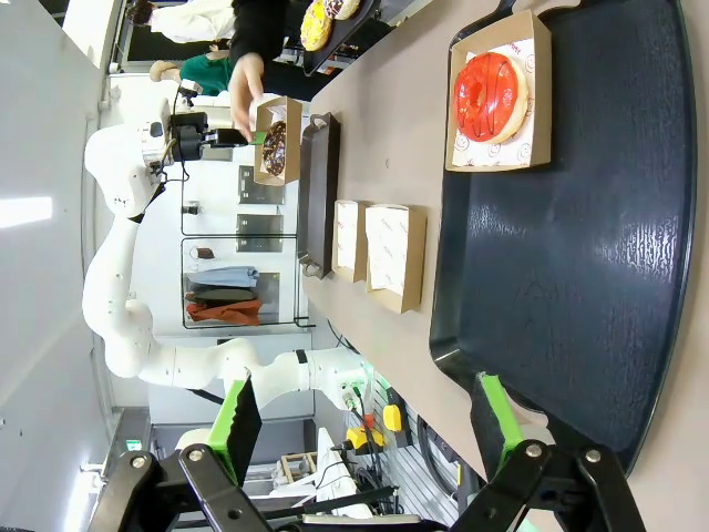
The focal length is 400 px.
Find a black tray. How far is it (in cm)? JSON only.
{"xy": [565, 254], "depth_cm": 30.0}
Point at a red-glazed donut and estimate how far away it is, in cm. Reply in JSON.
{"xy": [489, 82], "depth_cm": 32.6}
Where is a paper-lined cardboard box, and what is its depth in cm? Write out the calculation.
Location: (394, 227)
Edges: (396, 205), (396, 311)
Span in the image = 311 - 205 = 106 px
Physical span ≈ 15.1 cm
Depth = focal length · physical span / span in the image = 400 · 15.1 / 106 = 57.0 cm
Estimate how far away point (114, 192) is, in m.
0.65
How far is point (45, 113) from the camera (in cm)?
230.8
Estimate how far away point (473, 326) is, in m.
0.42
